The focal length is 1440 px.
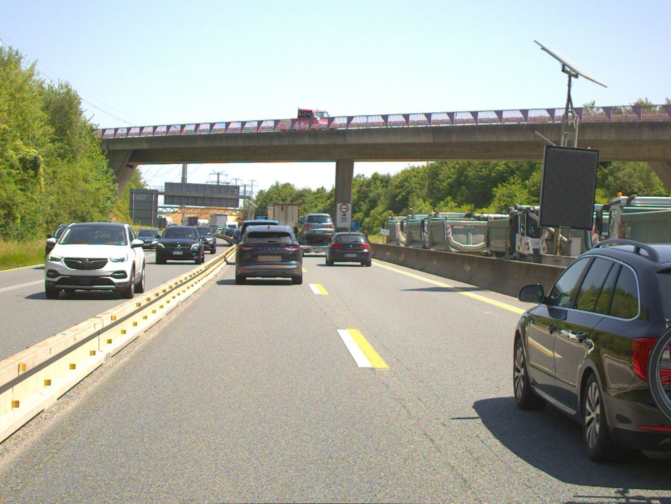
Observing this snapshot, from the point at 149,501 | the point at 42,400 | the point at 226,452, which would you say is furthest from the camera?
the point at 42,400

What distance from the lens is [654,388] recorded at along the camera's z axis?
8.39 m

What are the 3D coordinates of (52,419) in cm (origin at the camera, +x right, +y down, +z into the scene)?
(-221, 130, 1120)

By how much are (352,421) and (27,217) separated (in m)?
59.4

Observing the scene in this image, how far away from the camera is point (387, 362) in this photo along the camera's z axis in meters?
16.5

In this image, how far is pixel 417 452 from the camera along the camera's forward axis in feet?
32.6

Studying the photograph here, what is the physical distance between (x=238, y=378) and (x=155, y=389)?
49.6 inches

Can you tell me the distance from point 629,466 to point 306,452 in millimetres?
2281

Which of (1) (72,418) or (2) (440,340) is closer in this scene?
(1) (72,418)

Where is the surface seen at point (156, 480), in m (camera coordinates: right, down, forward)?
(-1.08, 1.37, 8.64)

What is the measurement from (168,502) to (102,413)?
3760mm

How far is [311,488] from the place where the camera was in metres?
8.51

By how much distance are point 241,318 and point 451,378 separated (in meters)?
9.56

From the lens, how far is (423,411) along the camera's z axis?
474 inches

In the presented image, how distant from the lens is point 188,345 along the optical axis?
60.2ft

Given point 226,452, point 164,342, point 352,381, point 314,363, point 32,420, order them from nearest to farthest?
1. point 226,452
2. point 32,420
3. point 352,381
4. point 314,363
5. point 164,342

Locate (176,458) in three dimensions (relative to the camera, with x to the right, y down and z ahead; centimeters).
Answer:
(-105, 135, 947)

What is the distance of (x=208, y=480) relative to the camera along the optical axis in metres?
8.71

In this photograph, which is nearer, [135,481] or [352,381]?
[135,481]

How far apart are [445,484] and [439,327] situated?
13707 mm

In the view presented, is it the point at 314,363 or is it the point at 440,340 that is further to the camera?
the point at 440,340

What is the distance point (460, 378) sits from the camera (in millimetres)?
14819

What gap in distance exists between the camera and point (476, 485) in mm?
8754
